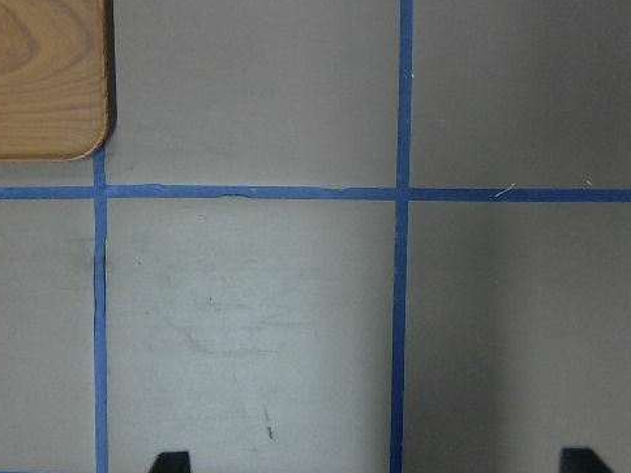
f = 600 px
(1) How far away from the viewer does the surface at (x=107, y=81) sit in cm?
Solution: 47.7
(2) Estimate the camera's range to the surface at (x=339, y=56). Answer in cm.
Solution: 47.2
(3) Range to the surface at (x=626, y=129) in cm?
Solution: 46.4
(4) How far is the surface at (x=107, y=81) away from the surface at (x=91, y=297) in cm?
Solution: 17.3
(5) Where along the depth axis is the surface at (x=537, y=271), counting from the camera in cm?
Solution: 47.3
